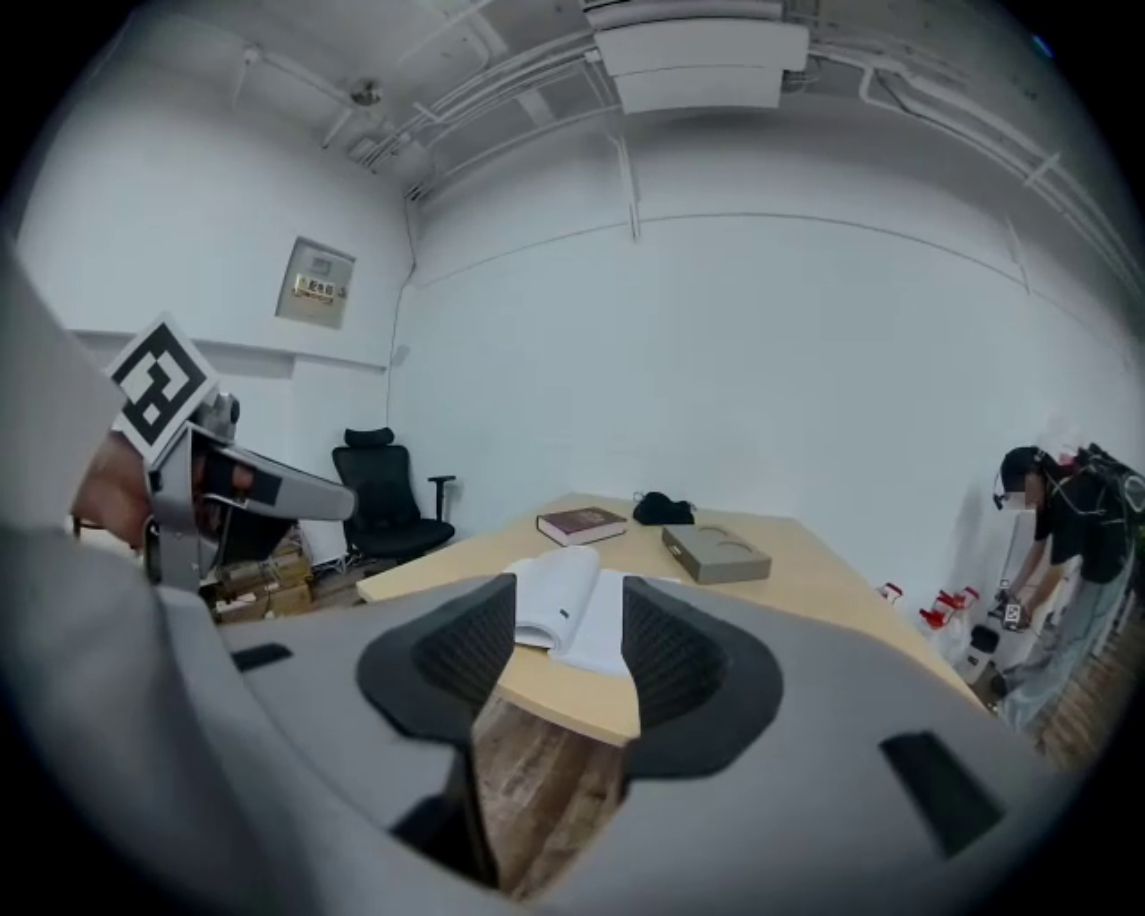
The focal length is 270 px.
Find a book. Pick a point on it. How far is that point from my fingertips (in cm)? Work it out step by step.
Where the fingertips would meet: pixel (554, 576), depth: about 10.7 cm
Book: pixel (578, 526), depth: about 70.5 cm
Forward = object depth - fingertip depth = 70.5 - 10.7 = 59.8 cm
Right of the fingertips: about 2.7 cm
Down from the fingertips: about 15.3 cm
Straight-line distance = sqrt(forward^2 + right^2 + down^2) = sqrt(59.8^2 + 2.7^2 + 15.3^2) = 61.8 cm
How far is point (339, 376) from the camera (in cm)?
146.5
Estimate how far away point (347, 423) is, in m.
1.55
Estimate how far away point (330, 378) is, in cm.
141.0
